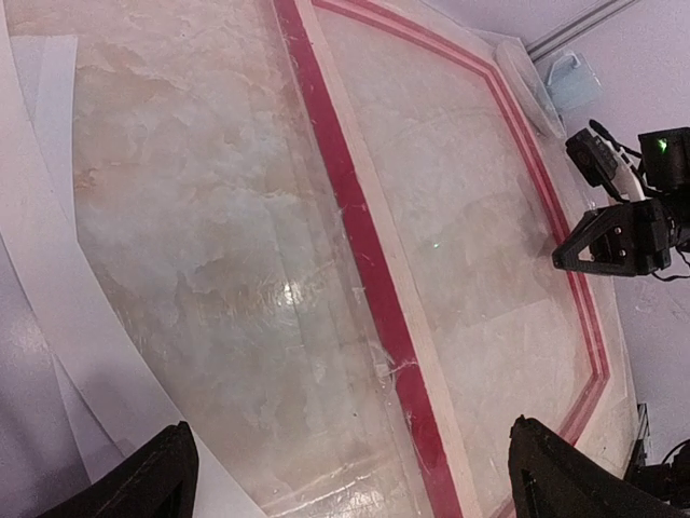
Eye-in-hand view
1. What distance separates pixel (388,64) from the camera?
287 mm
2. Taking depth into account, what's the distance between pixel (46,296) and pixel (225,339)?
70 mm
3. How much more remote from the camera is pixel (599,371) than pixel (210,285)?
230 mm
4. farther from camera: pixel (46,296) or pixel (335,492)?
pixel (335,492)
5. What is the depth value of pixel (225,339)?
141 mm
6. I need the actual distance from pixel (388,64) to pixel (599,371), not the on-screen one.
410 mm
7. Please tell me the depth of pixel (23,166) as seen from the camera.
101 mm
